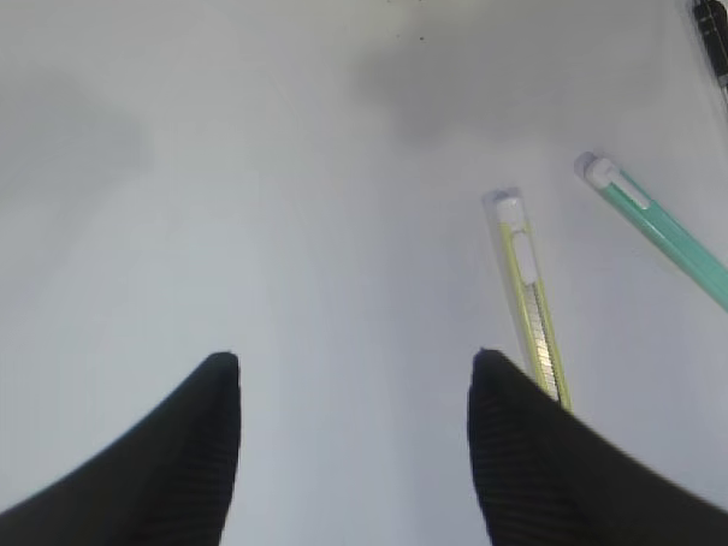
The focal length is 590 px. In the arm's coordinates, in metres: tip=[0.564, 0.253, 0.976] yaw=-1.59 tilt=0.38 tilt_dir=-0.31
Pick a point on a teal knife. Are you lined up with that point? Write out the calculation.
Teal knife: at (662, 226)
Where the gripper would land: (307, 293)
Error right in the image ≈ 0.197 m
Error up in the image ≈ 0.038 m
Image right, in the arm's axes = (cos(yaw), sin(yaw)) = (cos(-1.59), sin(-1.59)) = (-0.019, -1.000)
Image up, in the arm's axes = (-sin(yaw), cos(yaw)) = (1.000, -0.019)
Move = error right · image right + error up · image up = 0.197 · (-0.019, -1.000) + 0.038 · (1.000, -0.019) = (0.034, -0.198) m
Goal = tip + move = (0.564, 0.253) + (0.034, -0.198) = (0.598, 0.055) m
Length of the move = √(0.034² + (-0.198)²) = 0.201 m
Lined up (within 0.02 m)? 0.201 ≥ 0.02, so no
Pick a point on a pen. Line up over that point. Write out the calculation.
Pen: at (712, 23)
Where the gripper would land: (307, 293)
Error right in the image ≈ 0.227 m
Error up in the image ≈ 0.152 m
Image right, in the arm's axes = (cos(yaw), sin(yaw)) = (cos(-1.59), sin(-1.59)) = (-0.019, -1.000)
Image up, in the arm's axes = (-sin(yaw), cos(yaw)) = (1.000, -0.019)
Move = error right · image right + error up · image up = 0.227 · (-0.019, -1.000) + 0.152 · (1.000, -0.019) = (0.148, -0.230) m
Goal = tip + move = (0.564, 0.253) + (0.148, -0.230) = (0.712, 0.023) m
Length of the move = √(0.148² + (-0.230)²) = 0.274 m
Lined up before the move (within 0.02 m)? 0.274 ≥ 0.02, so no
